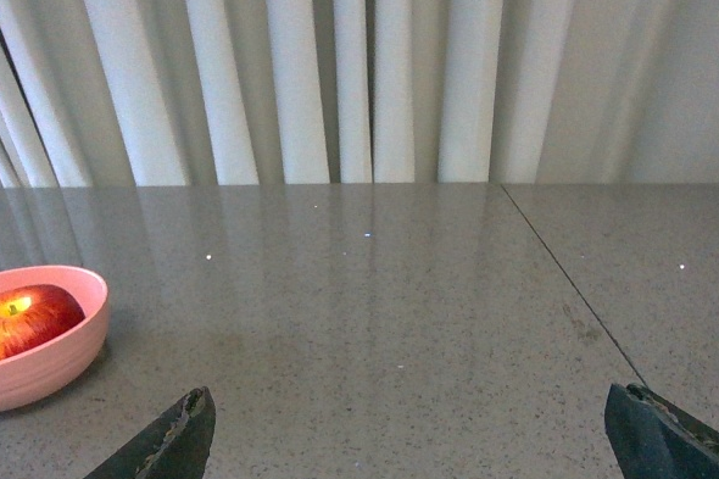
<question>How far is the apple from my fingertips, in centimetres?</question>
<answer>31.3 cm</answer>
